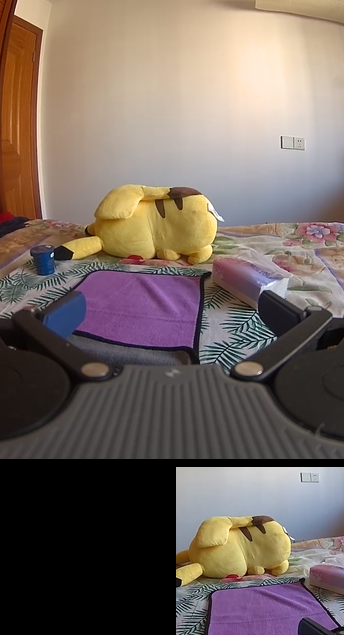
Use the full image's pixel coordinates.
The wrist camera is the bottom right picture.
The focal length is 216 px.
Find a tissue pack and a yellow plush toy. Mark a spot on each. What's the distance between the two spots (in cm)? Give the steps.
Tissue pack: pixel (337, 579), depth ~ 53.9 cm
Yellow plush toy: pixel (240, 552), depth ~ 75.6 cm
Gap in the image plane ~ 27.3 cm
Depth gap = 75.6 - 53.9 = 21.7 cm
Distance = sqrt(gap in the image plane**2 + depth gap**2) = sqrt(27.3**2 + 21.7**2) = 34.9 cm
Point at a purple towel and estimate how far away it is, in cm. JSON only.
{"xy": [263, 609], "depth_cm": 50.0}
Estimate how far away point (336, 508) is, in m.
1.688
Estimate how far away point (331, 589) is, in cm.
56.0
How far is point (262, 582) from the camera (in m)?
0.664
